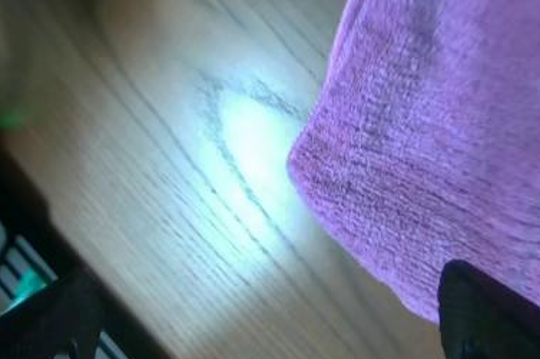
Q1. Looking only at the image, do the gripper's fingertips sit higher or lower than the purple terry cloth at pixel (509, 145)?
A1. lower

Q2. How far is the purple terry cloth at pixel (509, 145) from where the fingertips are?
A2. 155 millimetres

